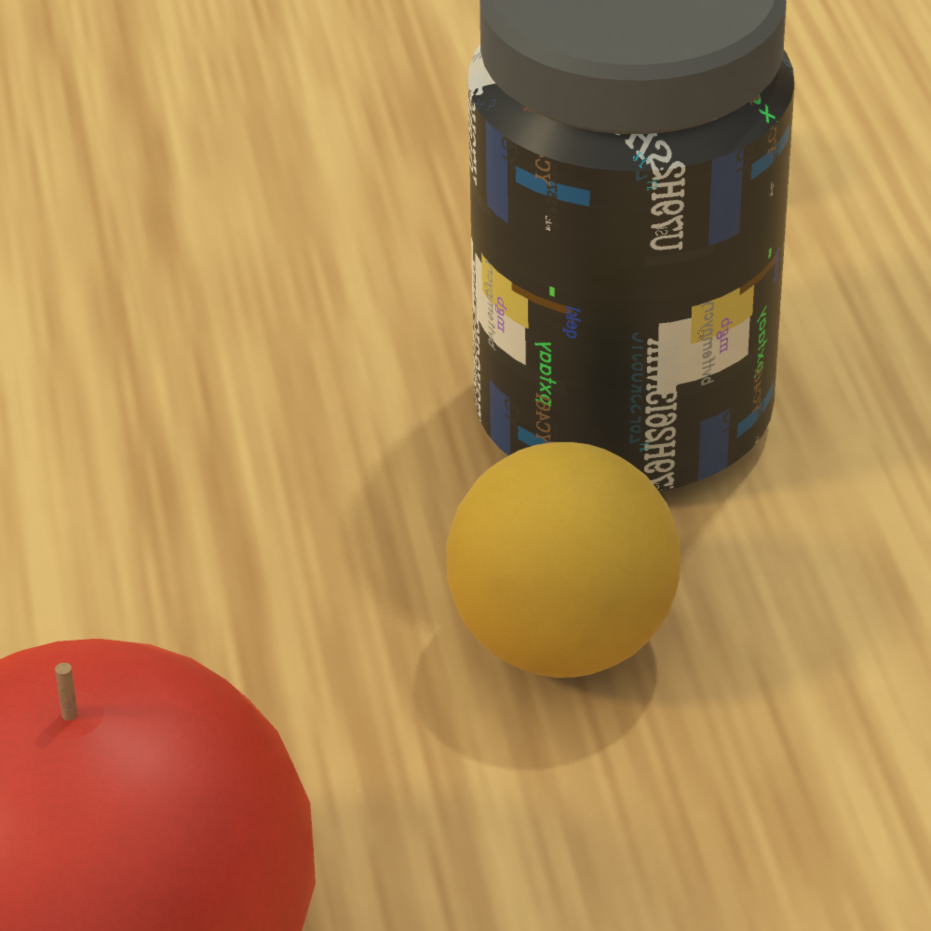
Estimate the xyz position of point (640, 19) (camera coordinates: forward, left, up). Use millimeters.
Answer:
(550, -32, 81)

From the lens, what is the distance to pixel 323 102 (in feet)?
2.346

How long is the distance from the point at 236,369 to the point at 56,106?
0.110m

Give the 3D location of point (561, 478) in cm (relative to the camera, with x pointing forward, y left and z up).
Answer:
(54.6, -1.7, -0.2)

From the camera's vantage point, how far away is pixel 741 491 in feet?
1.996

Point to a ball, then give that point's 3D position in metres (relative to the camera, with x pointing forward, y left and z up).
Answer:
(563, 559), at (0.540, -0.018, -0.017)

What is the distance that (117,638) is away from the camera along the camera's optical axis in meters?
0.579

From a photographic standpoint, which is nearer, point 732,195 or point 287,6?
point 732,195

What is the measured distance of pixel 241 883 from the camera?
467 mm

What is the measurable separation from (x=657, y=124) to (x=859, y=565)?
0.102m

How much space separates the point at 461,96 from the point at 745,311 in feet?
0.514

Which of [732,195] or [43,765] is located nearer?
[43,765]

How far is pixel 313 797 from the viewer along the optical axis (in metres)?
0.547

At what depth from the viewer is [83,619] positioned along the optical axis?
58.3 centimetres

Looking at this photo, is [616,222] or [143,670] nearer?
[143,670]

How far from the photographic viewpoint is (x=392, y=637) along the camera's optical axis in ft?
1.897

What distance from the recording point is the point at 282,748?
19.32 inches

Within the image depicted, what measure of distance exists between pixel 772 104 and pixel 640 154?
29 millimetres
